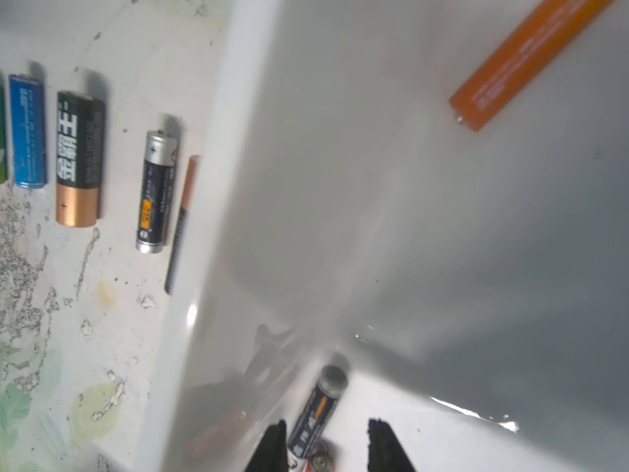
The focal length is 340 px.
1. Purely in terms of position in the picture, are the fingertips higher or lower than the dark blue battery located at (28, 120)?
Lower.
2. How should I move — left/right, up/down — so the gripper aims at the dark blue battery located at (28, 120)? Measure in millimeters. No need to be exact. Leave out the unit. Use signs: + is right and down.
[-128, -66]
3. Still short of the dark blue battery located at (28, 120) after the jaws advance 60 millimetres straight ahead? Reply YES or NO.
YES.
